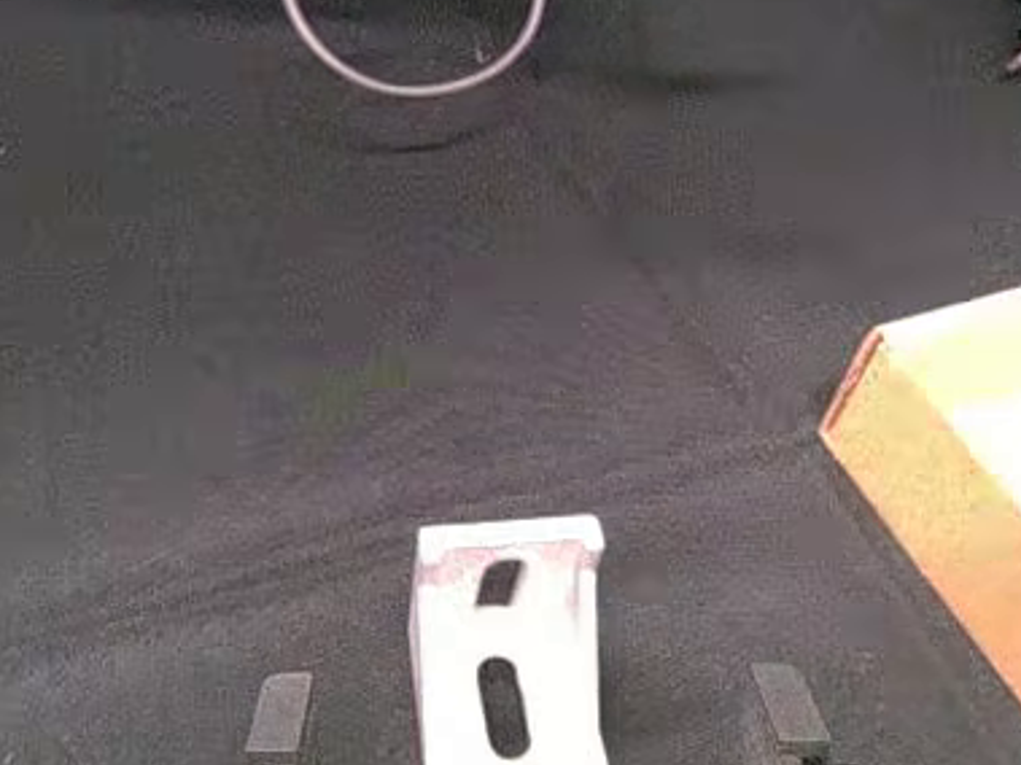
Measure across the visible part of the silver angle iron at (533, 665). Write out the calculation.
True size ≈ 3.8 cm
Edge pixels: (413, 669), (599, 664)
Size in the image = √((599 - 413)² + (669 - 664)²) = 186 px
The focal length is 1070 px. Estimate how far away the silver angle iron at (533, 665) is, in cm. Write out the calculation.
Depth = focal length × true size / size in the image = 1070 × 3.8 / 186 = 21.9 cm
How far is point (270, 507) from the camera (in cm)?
24.5
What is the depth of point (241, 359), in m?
0.273
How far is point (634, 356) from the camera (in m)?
0.289
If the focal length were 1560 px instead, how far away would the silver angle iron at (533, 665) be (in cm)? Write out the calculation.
Depth = focal length × true size / size in the image = 1560 × 3.8 / 186 = 31.9 cm
